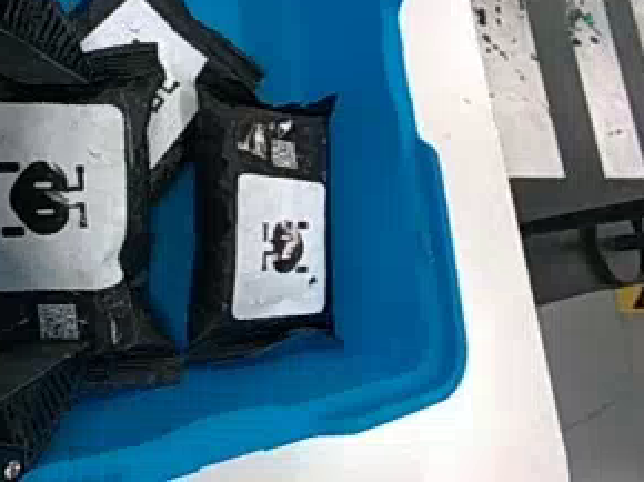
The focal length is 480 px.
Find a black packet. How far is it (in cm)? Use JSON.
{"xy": [32, 192], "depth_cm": 16.6}
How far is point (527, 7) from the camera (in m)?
2.034
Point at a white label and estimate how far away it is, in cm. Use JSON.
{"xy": [38, 154], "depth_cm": 16.5}
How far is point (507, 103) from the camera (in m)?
1.807
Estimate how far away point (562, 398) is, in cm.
161.1
